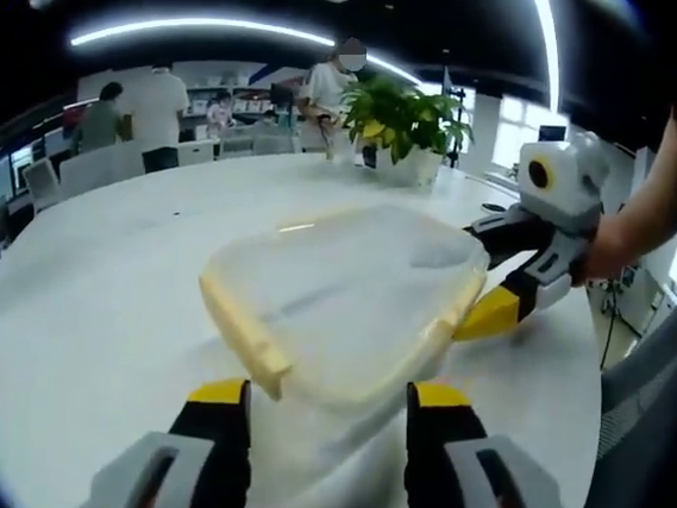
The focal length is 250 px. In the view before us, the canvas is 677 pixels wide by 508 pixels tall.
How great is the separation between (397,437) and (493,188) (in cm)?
129.6

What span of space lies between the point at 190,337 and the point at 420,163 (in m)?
0.65

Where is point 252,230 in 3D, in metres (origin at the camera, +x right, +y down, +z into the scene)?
(-0.111, -0.032, 0.313)

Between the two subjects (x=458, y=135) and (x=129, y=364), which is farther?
(x=458, y=135)

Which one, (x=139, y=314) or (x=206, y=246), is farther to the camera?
(x=206, y=246)

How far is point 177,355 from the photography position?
13.4cm

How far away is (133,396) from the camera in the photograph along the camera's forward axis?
96mm

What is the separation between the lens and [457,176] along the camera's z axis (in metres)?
1.13

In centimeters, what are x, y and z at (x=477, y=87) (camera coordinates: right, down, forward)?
(327.3, -393.6, 424.2)

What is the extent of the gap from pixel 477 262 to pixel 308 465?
0.559 feet

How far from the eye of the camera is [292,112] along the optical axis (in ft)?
12.25

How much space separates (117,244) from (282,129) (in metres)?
3.15

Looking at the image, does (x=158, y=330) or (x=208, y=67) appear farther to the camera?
(x=208, y=67)

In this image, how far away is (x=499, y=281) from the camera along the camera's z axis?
0.27 metres

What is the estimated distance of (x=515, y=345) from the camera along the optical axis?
173mm

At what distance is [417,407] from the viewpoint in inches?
3.04

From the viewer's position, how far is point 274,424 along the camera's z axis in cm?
10.9
